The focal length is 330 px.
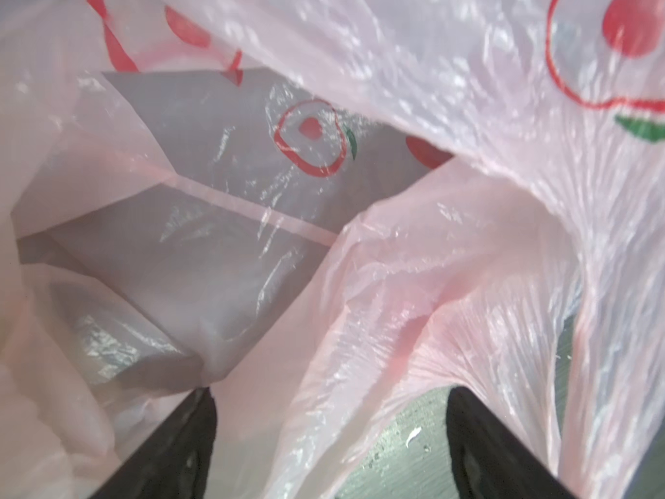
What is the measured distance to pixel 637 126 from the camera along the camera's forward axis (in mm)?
97

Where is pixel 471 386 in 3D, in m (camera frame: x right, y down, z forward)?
(0.069, 0.063, 0.170)

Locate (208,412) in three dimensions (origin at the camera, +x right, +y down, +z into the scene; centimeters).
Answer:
(-3.6, 4.3, 9.5)

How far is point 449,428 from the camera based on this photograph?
0.099 meters

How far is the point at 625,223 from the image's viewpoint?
108mm

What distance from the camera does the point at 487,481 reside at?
0.078 metres

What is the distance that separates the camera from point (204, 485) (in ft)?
0.331

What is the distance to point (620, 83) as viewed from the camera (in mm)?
93

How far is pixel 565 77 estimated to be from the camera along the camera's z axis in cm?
9.0

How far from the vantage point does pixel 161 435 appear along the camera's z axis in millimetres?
75

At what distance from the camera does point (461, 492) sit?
9.4 cm

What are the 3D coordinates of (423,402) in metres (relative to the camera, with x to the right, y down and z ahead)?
(0.066, 0.104, 0.250)
